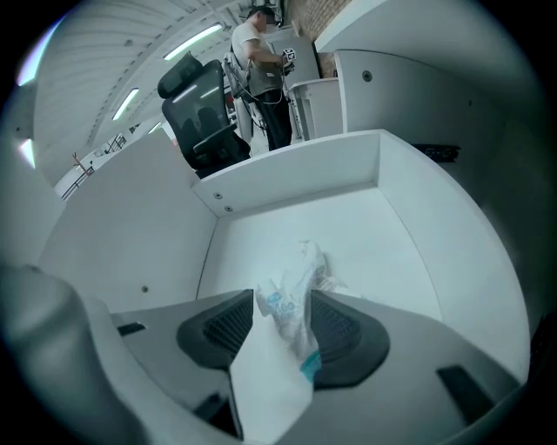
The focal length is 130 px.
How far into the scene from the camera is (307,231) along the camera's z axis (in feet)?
0.546

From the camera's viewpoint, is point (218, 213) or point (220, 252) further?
point (218, 213)

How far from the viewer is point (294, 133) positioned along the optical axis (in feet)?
6.489

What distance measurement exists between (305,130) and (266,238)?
154.4 centimetres

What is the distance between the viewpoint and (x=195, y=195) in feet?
0.637

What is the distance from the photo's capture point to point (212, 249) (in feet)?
0.664

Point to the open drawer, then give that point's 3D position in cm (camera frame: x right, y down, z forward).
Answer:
(297,187), at (2.6, -5.8, 19.2)

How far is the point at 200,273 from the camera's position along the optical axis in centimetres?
17.9

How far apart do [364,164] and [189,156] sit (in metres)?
1.056

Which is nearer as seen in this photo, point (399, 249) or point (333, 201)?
point (399, 249)

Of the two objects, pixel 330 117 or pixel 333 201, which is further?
pixel 330 117

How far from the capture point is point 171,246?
0.142 metres

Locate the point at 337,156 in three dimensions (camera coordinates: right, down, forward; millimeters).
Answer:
(76, -91, 153)

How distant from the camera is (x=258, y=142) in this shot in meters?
2.212

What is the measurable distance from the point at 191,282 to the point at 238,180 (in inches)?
6.54

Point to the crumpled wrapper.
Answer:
[300, 266]

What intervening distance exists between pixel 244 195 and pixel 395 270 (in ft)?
0.738

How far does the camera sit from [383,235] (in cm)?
12.9

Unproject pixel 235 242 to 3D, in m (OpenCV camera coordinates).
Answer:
(-0.069, 0.025, 0.195)
